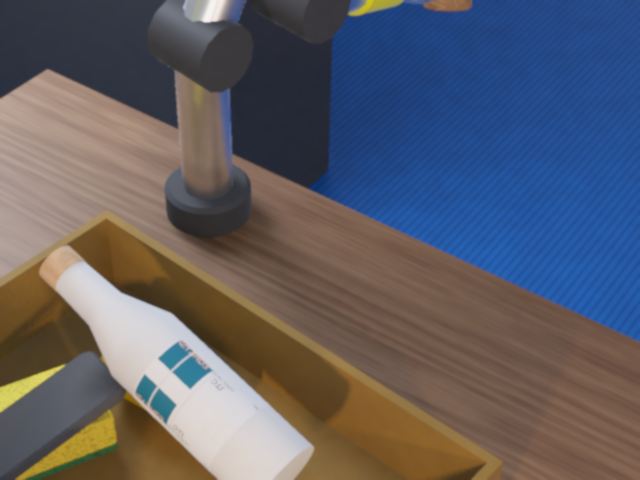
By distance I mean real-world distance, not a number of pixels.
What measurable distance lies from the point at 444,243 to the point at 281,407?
146.9cm

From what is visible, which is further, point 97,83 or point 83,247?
point 97,83

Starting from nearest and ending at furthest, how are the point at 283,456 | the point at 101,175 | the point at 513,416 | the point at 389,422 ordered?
the point at 283,456 → the point at 389,422 → the point at 513,416 → the point at 101,175

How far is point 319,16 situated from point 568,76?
1896 mm

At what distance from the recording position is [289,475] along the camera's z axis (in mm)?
839

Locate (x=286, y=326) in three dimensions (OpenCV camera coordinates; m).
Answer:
(-0.025, 0.066, 0.937)

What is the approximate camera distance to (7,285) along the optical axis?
969mm

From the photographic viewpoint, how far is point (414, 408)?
87.8cm

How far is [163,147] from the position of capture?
1.223m

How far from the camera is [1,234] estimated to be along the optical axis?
112.2 centimetres

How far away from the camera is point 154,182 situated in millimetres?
1182

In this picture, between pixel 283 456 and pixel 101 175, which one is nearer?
pixel 283 456

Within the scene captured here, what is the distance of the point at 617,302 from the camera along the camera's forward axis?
2295 millimetres

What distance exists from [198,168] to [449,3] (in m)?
0.327

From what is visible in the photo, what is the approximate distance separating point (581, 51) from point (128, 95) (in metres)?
1.217

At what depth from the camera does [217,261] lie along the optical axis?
43.32 inches

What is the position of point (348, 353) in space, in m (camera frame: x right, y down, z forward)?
(0.024, 0.094, 1.020)

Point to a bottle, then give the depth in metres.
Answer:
(180, 379), 0.829 metres
